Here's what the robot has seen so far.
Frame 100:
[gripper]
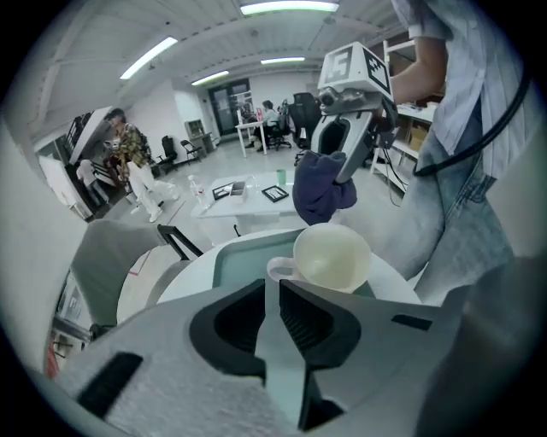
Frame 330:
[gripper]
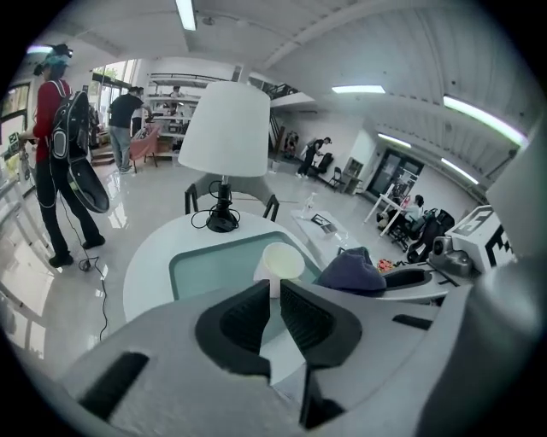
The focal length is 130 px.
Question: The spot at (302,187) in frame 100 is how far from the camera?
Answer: Around 15.1 cm

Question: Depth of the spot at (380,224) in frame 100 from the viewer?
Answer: Around 102.9 cm

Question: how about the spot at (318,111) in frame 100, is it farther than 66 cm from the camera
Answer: Yes

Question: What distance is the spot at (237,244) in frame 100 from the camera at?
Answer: Around 26.0 cm

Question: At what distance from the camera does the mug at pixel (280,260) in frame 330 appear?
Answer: Around 22.8 cm

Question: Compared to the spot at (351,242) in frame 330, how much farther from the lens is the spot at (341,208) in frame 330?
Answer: Around 195.2 cm

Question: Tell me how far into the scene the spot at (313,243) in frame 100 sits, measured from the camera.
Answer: Around 14.0 cm

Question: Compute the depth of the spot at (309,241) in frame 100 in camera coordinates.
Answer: Around 14.0 cm

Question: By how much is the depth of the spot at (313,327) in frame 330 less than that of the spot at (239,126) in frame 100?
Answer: 231.3 cm

